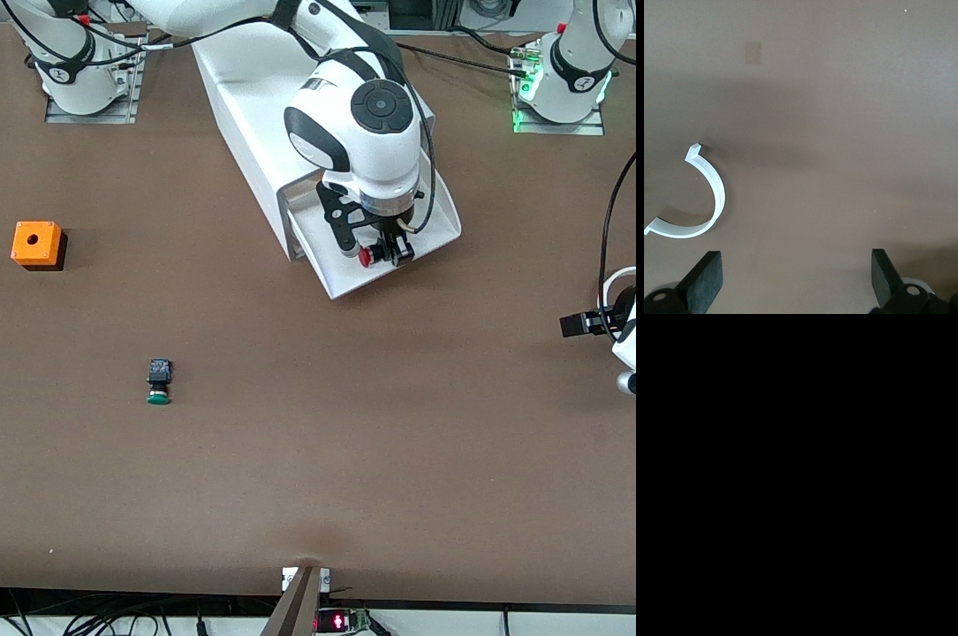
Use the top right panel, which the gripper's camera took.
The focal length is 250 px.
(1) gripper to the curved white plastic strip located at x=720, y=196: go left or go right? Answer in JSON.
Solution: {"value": "left"}
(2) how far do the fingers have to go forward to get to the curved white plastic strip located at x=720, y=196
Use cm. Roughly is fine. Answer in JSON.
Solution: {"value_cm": 26}
